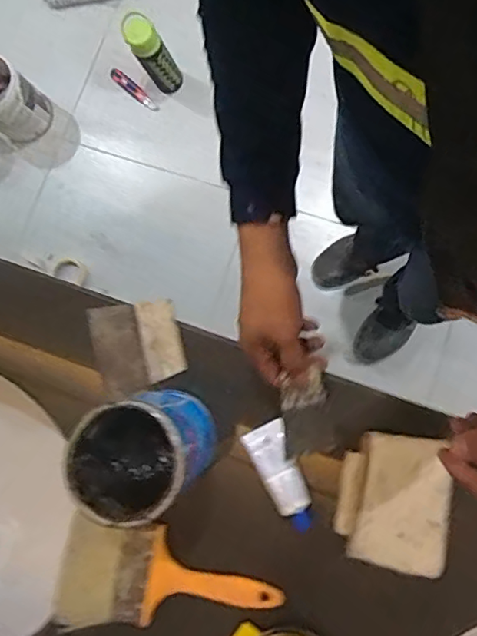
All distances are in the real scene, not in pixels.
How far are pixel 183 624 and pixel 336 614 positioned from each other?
26.7 centimetres

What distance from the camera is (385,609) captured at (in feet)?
1.96

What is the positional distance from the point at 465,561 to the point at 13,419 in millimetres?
706

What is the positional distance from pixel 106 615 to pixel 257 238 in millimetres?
426

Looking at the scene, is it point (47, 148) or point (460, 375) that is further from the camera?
point (47, 148)

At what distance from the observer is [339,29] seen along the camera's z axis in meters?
0.30

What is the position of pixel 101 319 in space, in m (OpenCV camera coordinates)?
(-0.157, -0.003, 0.637)

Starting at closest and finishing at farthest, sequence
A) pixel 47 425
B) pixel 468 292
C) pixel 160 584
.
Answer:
1. pixel 468 292
2. pixel 160 584
3. pixel 47 425

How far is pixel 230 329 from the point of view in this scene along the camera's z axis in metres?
1.45

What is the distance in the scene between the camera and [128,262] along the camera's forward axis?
5.214 feet

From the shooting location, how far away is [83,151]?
61.64 inches

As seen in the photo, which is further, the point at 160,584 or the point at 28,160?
the point at 28,160

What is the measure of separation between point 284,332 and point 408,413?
22.1 centimetres

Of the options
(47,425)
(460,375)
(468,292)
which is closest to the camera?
(468,292)

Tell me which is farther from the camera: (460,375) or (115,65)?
(115,65)

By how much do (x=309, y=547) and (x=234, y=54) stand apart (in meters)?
0.53

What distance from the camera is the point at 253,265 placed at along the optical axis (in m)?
0.47

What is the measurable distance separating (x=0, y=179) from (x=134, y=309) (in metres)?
1.22

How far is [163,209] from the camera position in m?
1.63

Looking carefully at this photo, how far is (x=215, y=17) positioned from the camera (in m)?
0.42

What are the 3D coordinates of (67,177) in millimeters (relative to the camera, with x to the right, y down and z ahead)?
(-488, -414, 1543)

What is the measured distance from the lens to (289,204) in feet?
1.57

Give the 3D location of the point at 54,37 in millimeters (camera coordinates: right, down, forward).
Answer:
(-616, -945, 1741)
